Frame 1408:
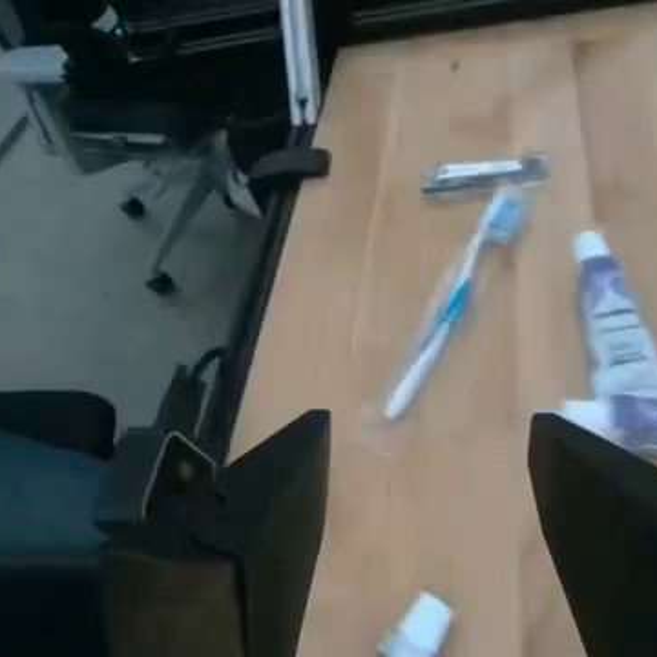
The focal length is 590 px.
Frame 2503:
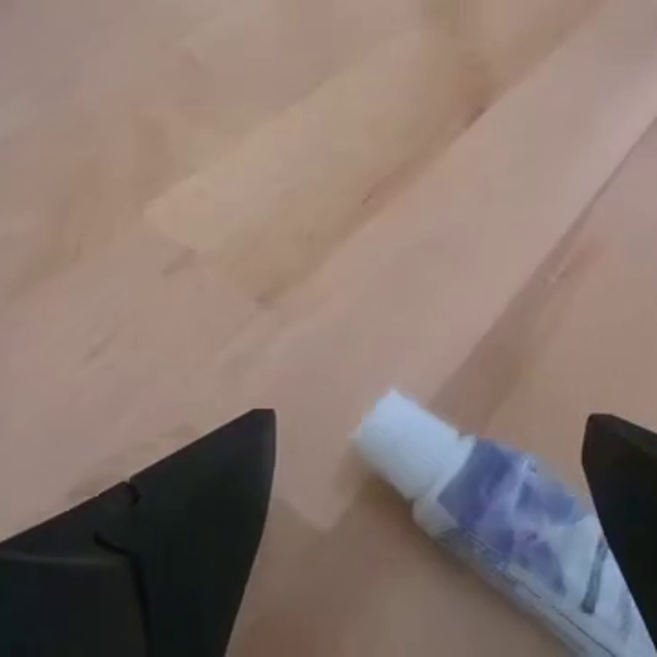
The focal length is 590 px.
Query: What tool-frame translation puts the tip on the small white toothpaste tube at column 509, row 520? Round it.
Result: Right 1 centimeter / down 2 centimeters / forward 0 centimeters.
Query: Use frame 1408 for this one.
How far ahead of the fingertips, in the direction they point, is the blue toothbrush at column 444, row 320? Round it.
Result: 21 centimeters.
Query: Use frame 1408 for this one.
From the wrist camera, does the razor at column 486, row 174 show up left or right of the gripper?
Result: Right.
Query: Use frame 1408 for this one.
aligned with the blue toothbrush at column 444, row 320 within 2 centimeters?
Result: No.
